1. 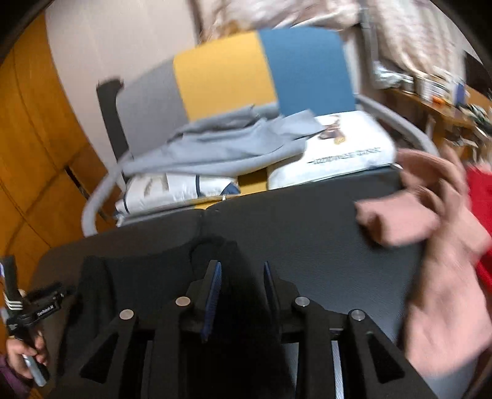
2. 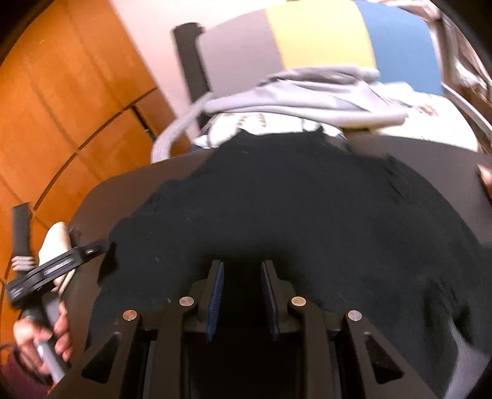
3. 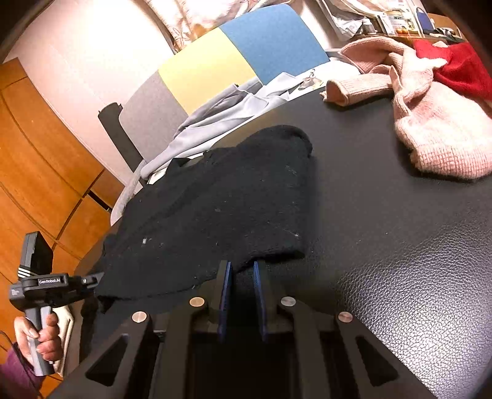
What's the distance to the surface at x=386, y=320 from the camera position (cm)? 6.8 centimetres
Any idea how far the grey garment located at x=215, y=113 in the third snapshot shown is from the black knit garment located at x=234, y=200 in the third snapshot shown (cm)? 68.9 centimetres
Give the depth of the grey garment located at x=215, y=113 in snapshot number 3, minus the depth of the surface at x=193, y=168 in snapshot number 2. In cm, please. 37.5 centimetres
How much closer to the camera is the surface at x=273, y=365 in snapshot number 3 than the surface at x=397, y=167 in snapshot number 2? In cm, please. 7.8 centimetres
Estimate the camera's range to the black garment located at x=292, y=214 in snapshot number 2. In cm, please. 17.7 centimetres
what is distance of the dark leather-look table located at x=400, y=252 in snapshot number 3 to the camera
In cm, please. 8.4 centimetres
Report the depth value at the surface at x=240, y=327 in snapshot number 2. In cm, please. 13.5 centimetres
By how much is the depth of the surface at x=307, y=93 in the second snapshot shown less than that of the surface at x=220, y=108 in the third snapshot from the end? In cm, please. 20.7 centimetres
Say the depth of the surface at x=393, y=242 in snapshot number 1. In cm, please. 17.3 centimetres
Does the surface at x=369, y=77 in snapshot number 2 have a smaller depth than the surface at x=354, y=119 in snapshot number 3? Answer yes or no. No
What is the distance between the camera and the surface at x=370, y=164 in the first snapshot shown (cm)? 50.7 centimetres
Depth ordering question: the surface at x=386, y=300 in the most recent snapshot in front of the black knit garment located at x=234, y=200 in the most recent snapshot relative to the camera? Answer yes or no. Yes
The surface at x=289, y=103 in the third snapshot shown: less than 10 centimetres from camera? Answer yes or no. No
